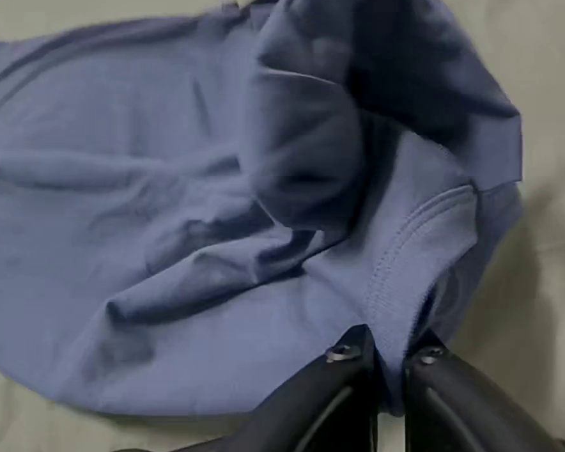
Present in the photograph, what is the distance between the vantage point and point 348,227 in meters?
0.16

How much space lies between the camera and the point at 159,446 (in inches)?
6.76

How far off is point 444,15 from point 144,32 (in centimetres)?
28.1

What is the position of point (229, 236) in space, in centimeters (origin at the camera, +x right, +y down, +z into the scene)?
(-2.9, 0.6, 20.0)

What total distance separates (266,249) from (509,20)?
0.29m

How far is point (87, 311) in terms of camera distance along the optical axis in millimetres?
202

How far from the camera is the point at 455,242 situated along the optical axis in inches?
3.89

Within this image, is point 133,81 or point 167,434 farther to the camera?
point 133,81

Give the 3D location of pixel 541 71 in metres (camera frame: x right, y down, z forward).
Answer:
(0.199, -0.121, 0.215)

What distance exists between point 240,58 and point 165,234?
144mm

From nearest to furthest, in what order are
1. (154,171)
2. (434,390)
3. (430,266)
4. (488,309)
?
(434,390) → (430,266) → (488,309) → (154,171)

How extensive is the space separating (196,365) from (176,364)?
1.2 cm

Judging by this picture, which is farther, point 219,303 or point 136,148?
point 136,148

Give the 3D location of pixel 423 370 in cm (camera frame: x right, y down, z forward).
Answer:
(3.2, 3.7, 8.1)

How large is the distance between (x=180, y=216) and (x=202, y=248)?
0.081ft

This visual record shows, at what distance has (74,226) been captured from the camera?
22.7 centimetres

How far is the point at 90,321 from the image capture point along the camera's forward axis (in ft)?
0.63

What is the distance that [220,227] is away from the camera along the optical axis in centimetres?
19.9

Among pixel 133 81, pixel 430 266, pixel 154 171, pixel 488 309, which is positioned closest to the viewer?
pixel 430 266

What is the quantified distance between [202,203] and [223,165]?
26 millimetres

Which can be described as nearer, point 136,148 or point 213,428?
point 213,428

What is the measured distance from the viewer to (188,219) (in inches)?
8.04

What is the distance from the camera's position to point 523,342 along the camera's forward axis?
0.15 m
